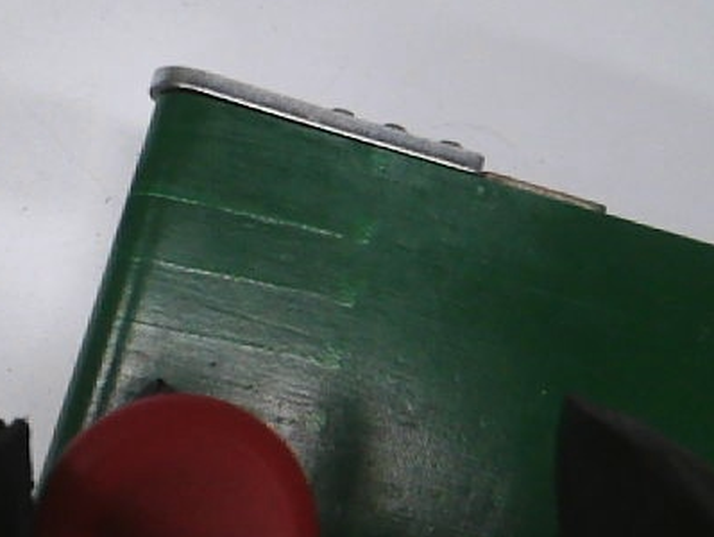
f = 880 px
The distance from the camera to the spot at pixel (611, 188) is 11.8 inches.
The camera sees the spot at pixel (654, 528) at a depth of 3.8 inches.
The vector from the spot at pixel (70, 233) to the spot at pixel (654, 528) has a length of 8.1 inches.
The spot at pixel (425, 428) has a depth from the camera of 8.0 inches.
Along the camera's viewing axis, the spot at pixel (535, 244) is 8.5 inches out.
